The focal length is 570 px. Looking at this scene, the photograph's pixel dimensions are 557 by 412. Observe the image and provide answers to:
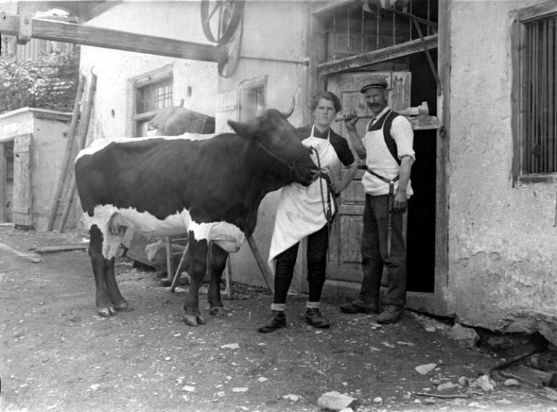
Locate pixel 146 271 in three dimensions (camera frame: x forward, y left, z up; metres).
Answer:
(7.69, 1.78, -0.89)

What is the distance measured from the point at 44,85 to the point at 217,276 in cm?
1165

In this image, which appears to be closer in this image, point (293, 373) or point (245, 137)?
point (293, 373)

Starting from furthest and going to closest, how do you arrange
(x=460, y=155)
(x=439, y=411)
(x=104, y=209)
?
(x=104, y=209) → (x=460, y=155) → (x=439, y=411)

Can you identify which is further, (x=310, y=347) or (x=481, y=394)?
(x=310, y=347)

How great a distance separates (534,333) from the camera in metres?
4.11

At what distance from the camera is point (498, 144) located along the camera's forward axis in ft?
14.3

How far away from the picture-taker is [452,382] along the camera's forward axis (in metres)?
3.70

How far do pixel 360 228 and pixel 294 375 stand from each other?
2.39 metres

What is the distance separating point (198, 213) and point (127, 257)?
13.4 ft

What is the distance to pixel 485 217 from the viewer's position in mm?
4434

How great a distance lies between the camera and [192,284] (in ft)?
16.1

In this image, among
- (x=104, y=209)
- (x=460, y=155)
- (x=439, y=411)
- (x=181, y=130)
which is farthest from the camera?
(x=181, y=130)

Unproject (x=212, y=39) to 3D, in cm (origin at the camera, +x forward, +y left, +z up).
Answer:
(719, 83, 210)

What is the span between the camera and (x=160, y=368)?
3.94 meters

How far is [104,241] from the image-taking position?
18.2 feet

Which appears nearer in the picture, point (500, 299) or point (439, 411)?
point (439, 411)

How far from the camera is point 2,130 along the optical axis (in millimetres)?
13969

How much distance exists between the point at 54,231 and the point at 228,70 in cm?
700

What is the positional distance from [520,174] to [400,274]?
1.28 m

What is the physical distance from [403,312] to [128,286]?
342 cm

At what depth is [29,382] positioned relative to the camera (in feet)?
12.3

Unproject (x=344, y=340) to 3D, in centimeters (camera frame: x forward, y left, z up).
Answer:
(450, -52, -107)
